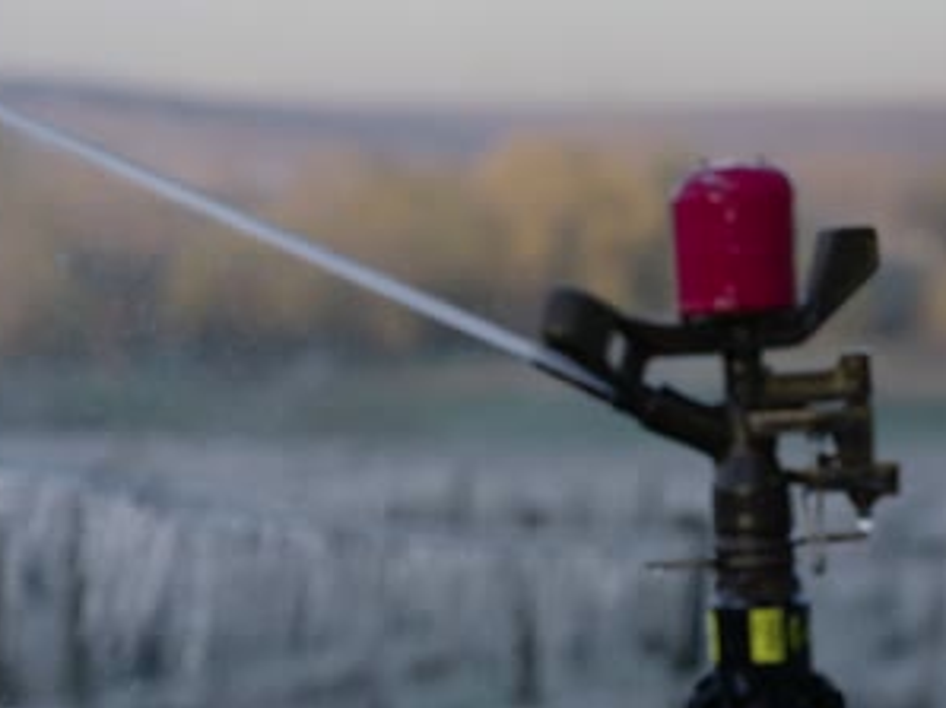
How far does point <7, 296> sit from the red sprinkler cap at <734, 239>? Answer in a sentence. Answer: The segment joining the red sprinkler cap at <734, 239> and point <7, 296> has a length of 49 cm.
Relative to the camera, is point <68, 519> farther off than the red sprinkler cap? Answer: Yes.
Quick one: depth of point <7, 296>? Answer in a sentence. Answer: The distance from the camera to point <7, 296> is 143 cm.
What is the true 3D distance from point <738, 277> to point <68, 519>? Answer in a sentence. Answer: Between point <738, 277> and point <68, 519>, the distance is 50 cm.
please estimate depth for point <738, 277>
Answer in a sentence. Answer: The depth of point <738, 277> is 105 cm.
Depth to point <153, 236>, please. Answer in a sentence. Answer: The camera is separated from point <153, 236> by 150 cm.
